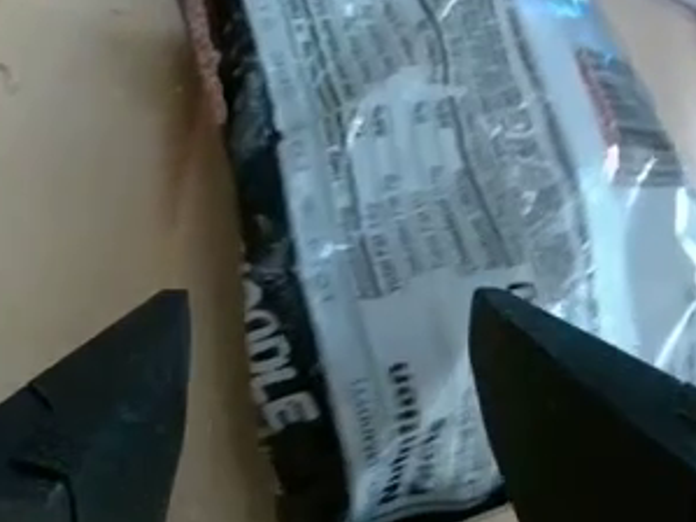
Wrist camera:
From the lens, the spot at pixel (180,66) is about 6 in away.
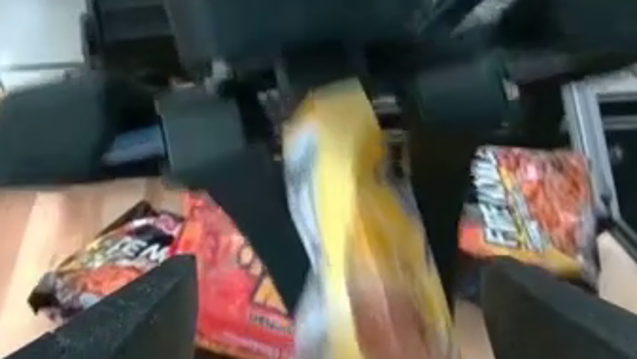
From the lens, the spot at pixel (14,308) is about 15 in away.
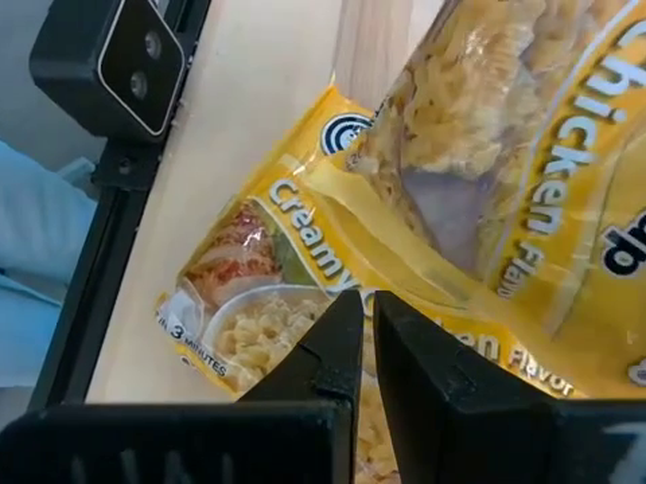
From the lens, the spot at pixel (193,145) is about 7 in away.
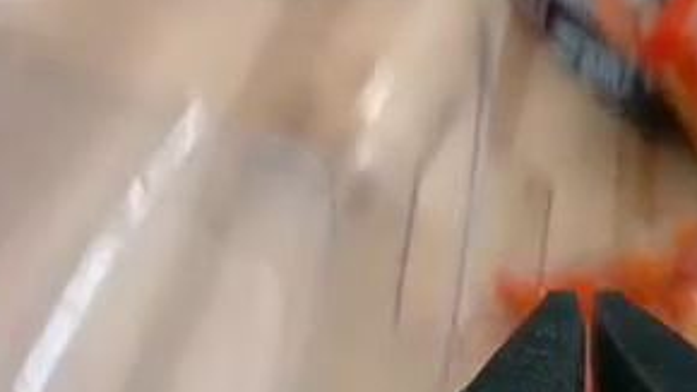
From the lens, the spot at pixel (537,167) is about 14 in away.
